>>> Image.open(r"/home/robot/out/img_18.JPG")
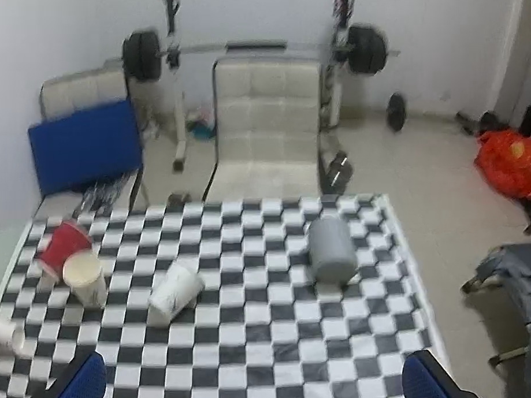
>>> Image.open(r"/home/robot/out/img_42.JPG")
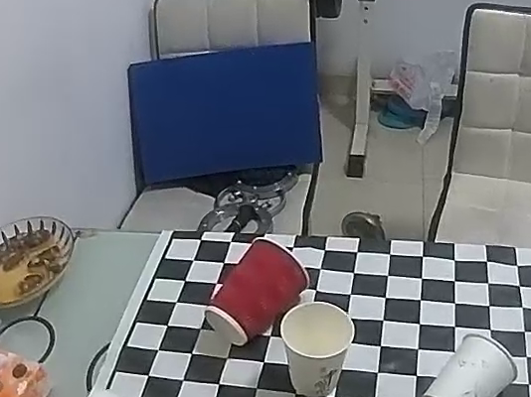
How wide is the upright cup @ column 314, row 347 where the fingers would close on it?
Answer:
Roughly 0.070 meters.
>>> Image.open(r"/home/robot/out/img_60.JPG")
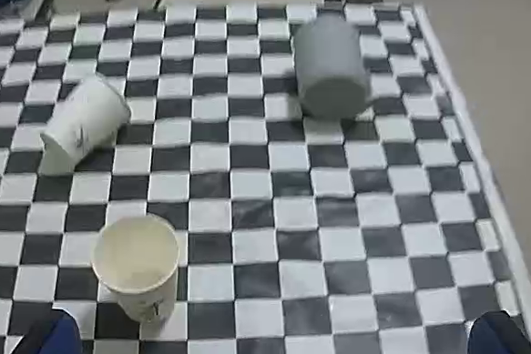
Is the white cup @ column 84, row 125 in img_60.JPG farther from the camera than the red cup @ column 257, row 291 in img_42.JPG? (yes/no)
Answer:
No.
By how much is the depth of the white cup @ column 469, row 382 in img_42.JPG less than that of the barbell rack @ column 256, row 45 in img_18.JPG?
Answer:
1.176 meters.
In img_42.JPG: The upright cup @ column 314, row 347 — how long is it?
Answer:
Roughly 0.102 meters.
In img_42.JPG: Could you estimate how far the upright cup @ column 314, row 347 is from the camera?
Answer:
Roughly 0.621 meters.
